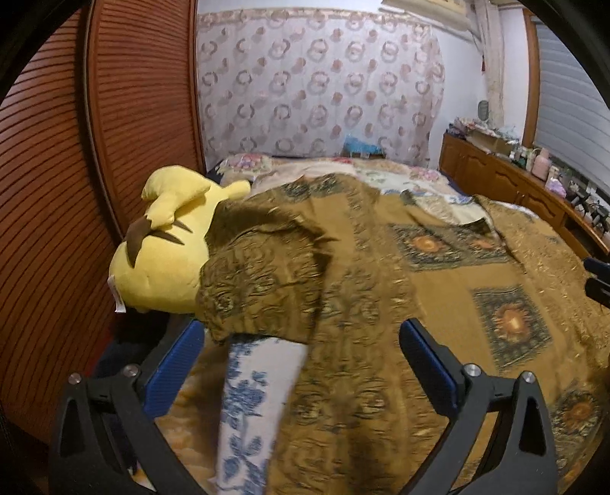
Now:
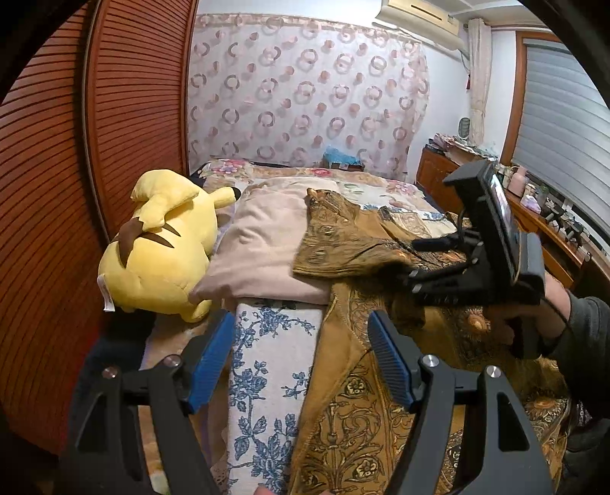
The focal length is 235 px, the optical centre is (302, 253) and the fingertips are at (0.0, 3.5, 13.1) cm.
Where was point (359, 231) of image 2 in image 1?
[376, 216]
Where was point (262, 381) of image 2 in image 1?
[260, 394]
